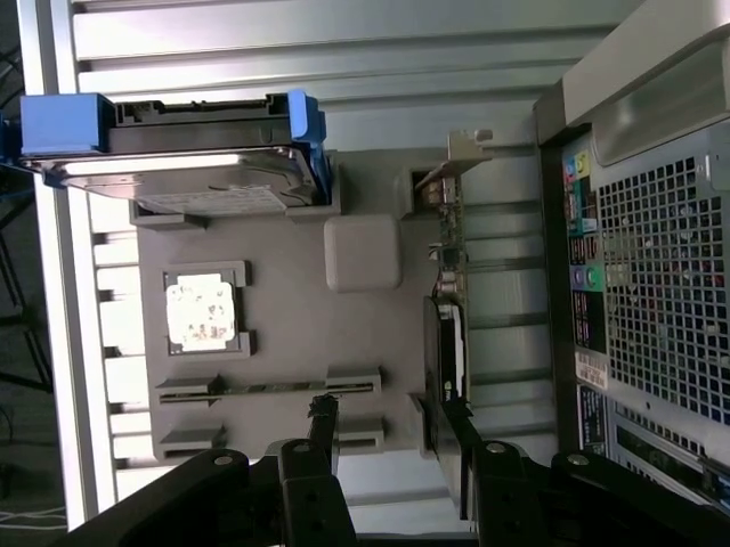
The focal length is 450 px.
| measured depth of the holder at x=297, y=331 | 30.9 centimetres |
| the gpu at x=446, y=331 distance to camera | 23.5 centimetres |
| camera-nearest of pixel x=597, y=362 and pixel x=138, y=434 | pixel x=597, y=362 |
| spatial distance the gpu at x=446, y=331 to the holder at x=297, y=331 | 11.6 centimetres |
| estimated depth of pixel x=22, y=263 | 111.2 centimetres |
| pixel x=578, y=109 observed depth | 24.6 centimetres |
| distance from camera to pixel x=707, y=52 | 16.7 centimetres |
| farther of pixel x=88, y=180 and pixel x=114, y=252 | pixel x=114, y=252 |
